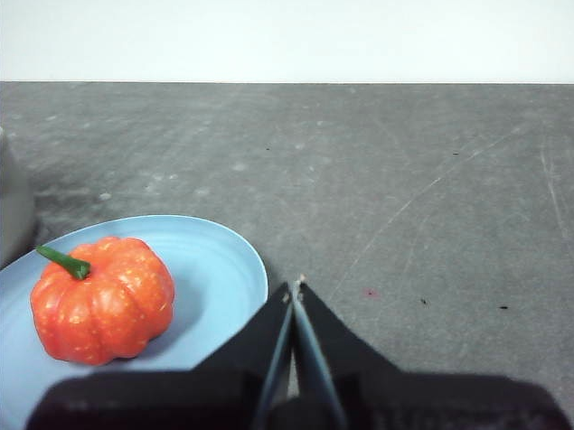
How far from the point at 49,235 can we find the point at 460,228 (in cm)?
37.0

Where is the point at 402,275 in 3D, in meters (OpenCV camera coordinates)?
(0.088, 0.046, 0.310)

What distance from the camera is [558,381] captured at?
0.230m

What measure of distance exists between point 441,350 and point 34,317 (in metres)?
0.240

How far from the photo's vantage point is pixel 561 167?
430 millimetres

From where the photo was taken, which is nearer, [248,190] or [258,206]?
[258,206]

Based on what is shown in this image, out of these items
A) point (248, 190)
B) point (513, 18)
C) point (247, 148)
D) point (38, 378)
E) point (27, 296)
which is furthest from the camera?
point (513, 18)

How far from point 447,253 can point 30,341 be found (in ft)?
1.015

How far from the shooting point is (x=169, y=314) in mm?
258

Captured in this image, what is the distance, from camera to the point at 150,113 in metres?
0.646

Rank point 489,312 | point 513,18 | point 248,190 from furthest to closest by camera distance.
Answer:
point 513,18, point 248,190, point 489,312

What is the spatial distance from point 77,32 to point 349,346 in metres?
0.880

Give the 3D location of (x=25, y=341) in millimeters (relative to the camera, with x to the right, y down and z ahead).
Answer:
(-173, 84, 274)

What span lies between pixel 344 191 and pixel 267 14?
432mm

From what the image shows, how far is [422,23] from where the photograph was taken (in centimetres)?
65.8

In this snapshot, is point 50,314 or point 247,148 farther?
point 247,148

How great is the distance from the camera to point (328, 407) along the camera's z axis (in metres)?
0.076

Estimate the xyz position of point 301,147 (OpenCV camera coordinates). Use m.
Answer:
(0.018, -0.085, 0.511)

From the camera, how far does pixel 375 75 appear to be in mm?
720

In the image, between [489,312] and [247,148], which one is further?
[247,148]

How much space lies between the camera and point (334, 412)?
72 millimetres

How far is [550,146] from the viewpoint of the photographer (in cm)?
47.3

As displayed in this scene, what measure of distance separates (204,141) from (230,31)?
0.954 ft
